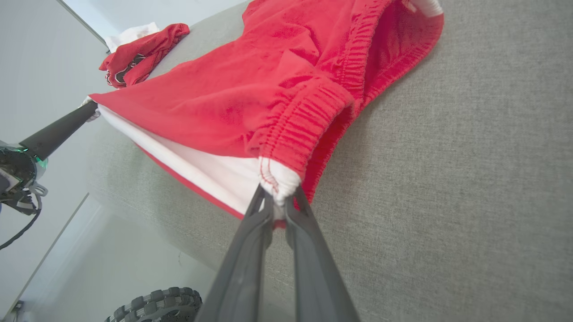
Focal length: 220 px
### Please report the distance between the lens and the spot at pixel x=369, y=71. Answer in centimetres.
16.6 cm

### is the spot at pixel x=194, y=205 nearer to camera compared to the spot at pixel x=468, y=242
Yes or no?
no

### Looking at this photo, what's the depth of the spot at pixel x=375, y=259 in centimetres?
12.2 cm

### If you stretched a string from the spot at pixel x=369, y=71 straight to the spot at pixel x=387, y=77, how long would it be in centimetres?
1.5 cm

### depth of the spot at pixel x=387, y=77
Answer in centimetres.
15.9 cm

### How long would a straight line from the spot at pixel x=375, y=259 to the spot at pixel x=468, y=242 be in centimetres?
4.5 cm

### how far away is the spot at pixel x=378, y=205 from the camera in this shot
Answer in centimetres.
13.1 cm

